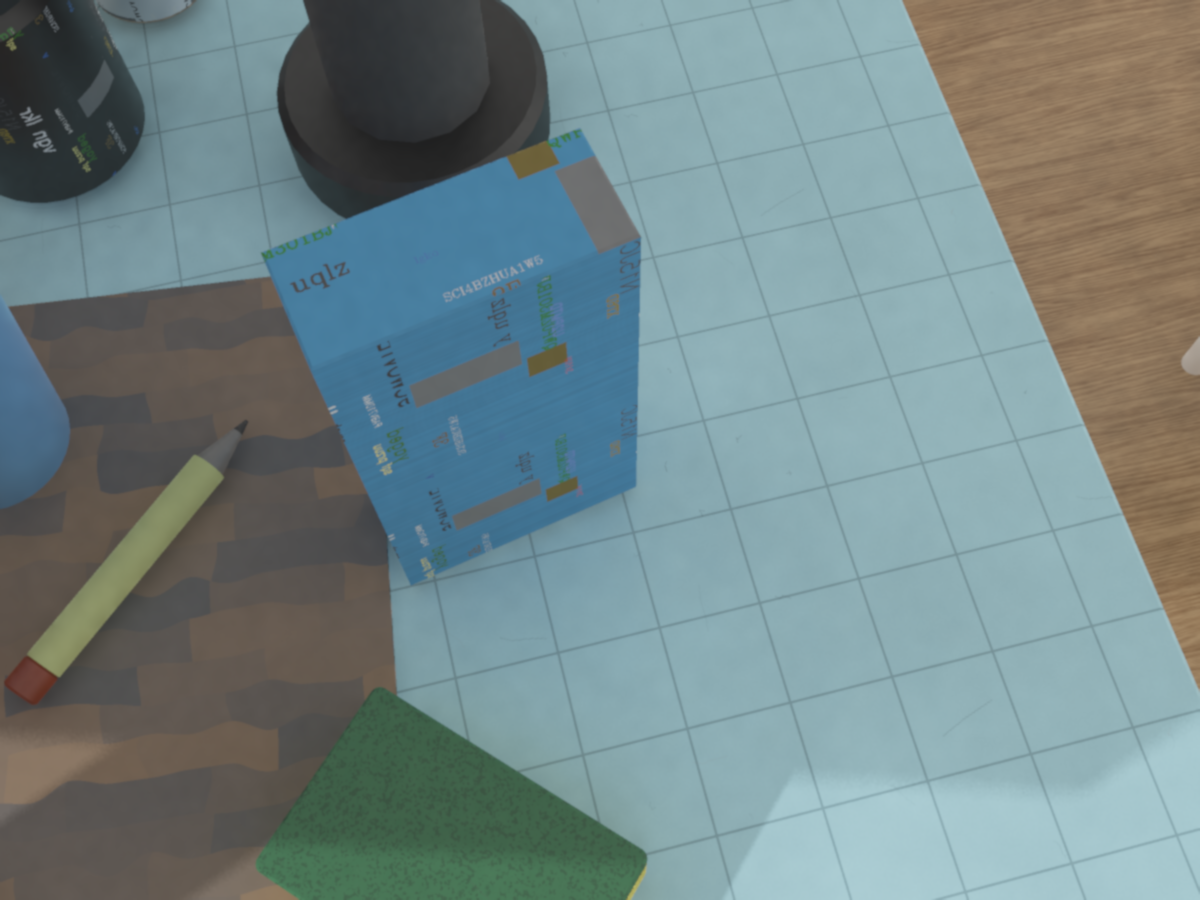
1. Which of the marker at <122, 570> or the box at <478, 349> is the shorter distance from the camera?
the box
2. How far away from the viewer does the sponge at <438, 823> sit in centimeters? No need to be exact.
43 cm
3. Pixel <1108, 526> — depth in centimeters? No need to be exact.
50 cm
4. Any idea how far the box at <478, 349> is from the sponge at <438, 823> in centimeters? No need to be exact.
16 cm
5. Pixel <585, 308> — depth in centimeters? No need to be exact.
37 cm
